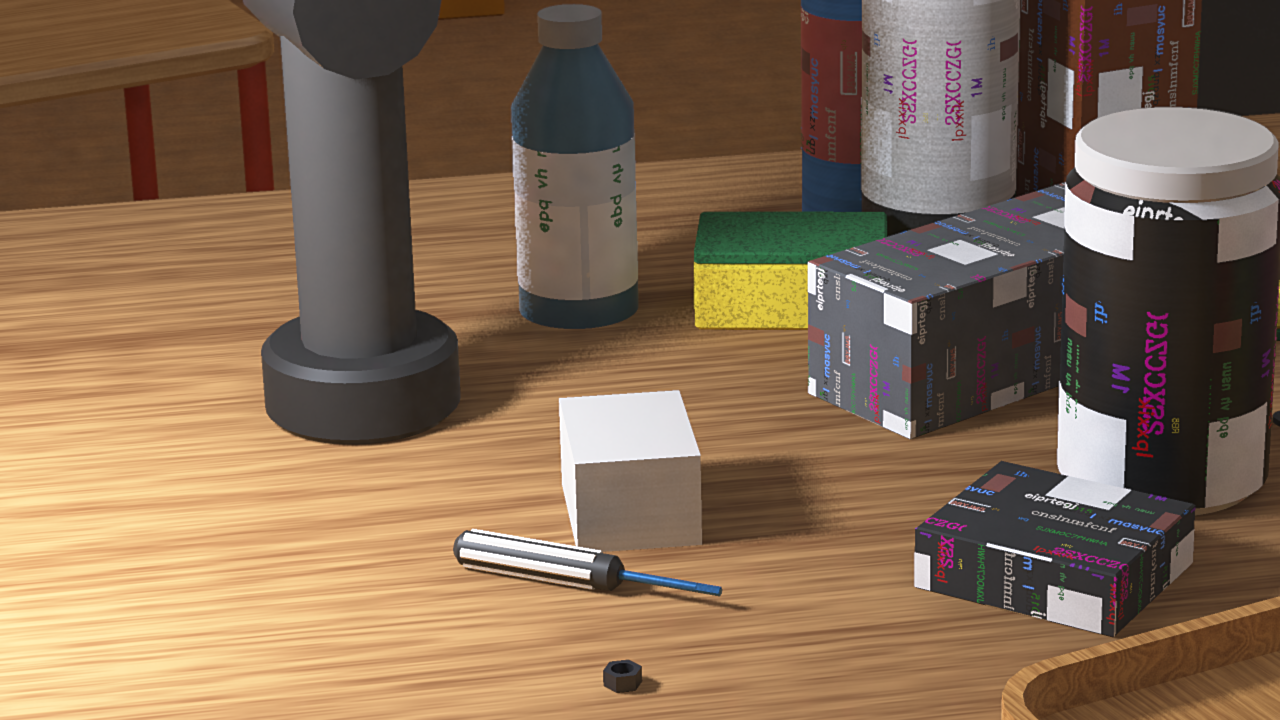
1. Is the bottle at (574, 179) or is the block at (630, 471) the farther one from the camera?
The bottle
2. Is the jar at (1170, 305) or is the sponge at (768, 263) the farther one from the camera?
The sponge
3. Is the surface at (882, 198) or is the surface at (1057, 590) the farther one from the camera?
The surface at (882, 198)
4. Is the surface at (578, 384) or is the surface at (712, 162) the farther one from the camera?
The surface at (712, 162)
